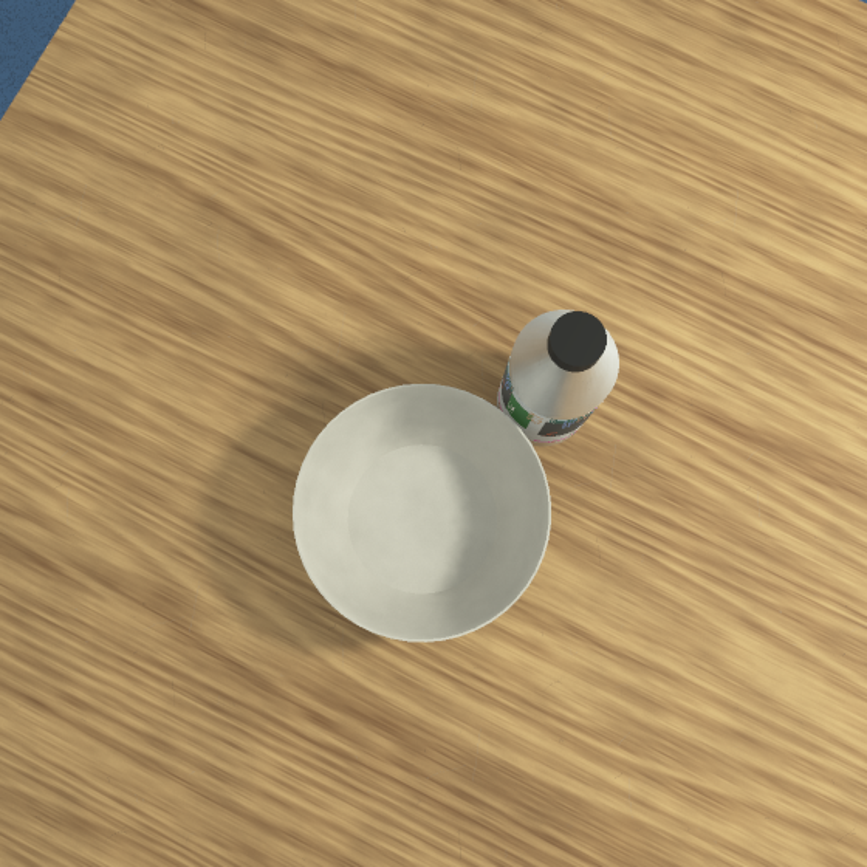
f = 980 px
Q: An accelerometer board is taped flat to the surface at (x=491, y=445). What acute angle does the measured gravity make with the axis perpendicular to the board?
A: about 59 degrees
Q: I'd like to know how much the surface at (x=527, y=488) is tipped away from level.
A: about 64 degrees
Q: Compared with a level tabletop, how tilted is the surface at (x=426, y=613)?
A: about 57 degrees
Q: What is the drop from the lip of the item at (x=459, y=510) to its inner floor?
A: about 58 mm
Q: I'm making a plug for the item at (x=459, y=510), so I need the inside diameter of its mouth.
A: about 154 mm
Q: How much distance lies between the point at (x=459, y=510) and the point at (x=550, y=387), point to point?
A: about 142 mm
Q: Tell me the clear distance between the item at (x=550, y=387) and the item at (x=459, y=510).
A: about 6 mm
